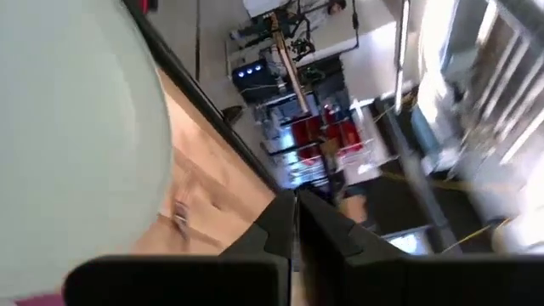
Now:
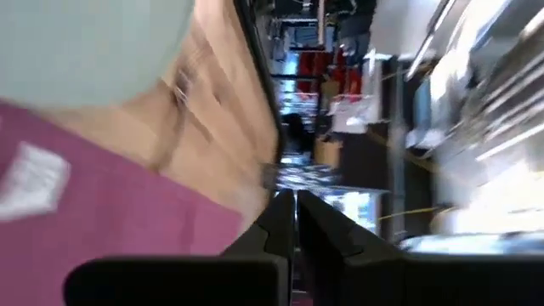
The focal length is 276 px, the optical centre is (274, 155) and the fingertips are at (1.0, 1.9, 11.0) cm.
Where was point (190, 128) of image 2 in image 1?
[196, 244]
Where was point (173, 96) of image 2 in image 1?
[174, 223]
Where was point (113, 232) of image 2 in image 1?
out of view
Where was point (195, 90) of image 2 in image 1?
[193, 209]
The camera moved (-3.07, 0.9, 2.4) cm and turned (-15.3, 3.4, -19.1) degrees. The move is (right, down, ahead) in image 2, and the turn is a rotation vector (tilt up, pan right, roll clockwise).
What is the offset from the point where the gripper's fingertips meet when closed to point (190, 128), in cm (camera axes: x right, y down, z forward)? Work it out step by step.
In image 1: (196, 244)
Lens distortion: small
Without the rotation = (196, 244) rotated by (15.3, -3.4, 19.1) degrees = (169, 138)
Disparity in x = 169 - 190 = -21 px
Pixels from centre = 169 - 274 = -105 px
Depth = (focal length · move right - pixels from centre · move ahead) / disparity = (276 · (-3.07) - (-105) · 2.4) / (-21) = (-847.32 - (-252)) / (-21) = -595.32 / (-21) = 28.3 cm
Right of the camera = (x - centre x) · depth / focal length = (190 - 274) · 28.3 / 276 = -8.6 cm
Down from the camera = (y - centre y) · depth / focal length = (128 - 155) · 28.3 / 276 = -2.8 cm
From the fingertips = (right, down, depth) - fingertips = (-8.6, -2.8, 28.3) - (1.0, 1.9, 11.0) = (-9.6, -4.7, 17.3) cm
Between the fingers? no
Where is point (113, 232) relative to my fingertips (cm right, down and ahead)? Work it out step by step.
In image 1: out of view, so can't triangulate
Depth ≈ 18.8 cm
Right of the camera = (x - centre x) · depth / focal length = (113 - 274) · 18.8 / 276 = -11.0 cm
Down from the camera = (y - centre y) · depth / focal length = (232 - 155) · 18.8 / 276 = 5.2 cm
From the fingertips = (right, down, depth) - fingertips = (-11.0, 5.2, 18.8) - (1.0, 1.9, 11.0) = (-12.0, 3.3, 7.8) cm
Between the fingers? no
